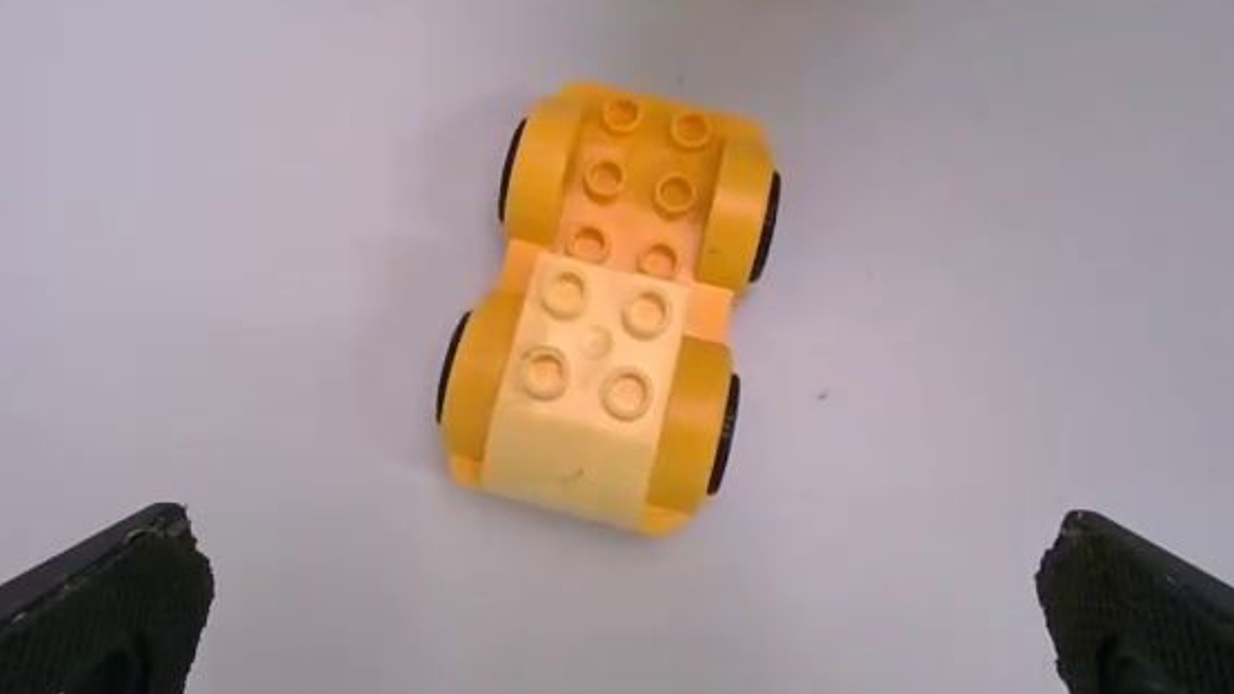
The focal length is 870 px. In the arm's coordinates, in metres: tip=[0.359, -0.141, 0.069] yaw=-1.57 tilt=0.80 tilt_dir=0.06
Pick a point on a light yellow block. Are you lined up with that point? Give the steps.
Light yellow block: at (576, 430)
Where the gripper would land if it went straight down: (649, 556)
Gap right in the image: about -0.012 m
Gap up in the image: about 0.023 m
Image right, in the arm's axes = (cos(yaw), sin(yaw)) = (cos(-1.57), sin(-1.57)) = (0.001, -1.000)
Image up, in the arm's axes = (-sin(yaw), cos(yaw)) = (1.000, 0.001)
Move = gap right * image right + gap up * image up = -0.012 * (0.001, -1.000) + 0.023 * (1.000, 0.001) = (0.023, 0.012) m
Goal = tip + move = (0.359, -0.141) + (0.023, 0.012) = (0.382, -0.129) m
Length of the move = sqrt(0.023^2 + 0.012^2) = 0.026 m
Lined up (within 0.02 m)? 0.026 >= 0.02, so no
